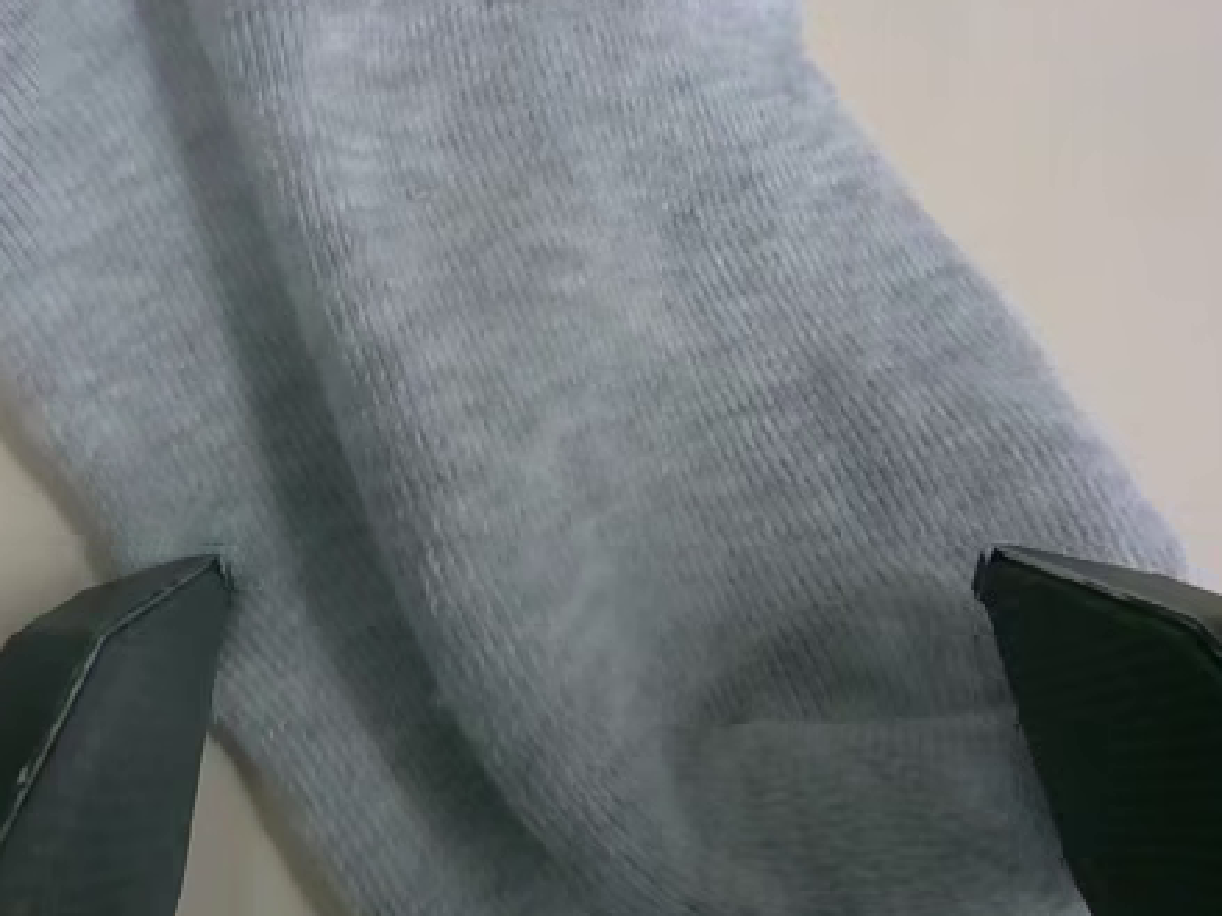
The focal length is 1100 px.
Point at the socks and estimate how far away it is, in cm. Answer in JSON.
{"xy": [513, 388], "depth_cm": 9.7}
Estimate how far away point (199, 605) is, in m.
0.089
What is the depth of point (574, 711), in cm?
9.1
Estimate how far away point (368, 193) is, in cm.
9.6
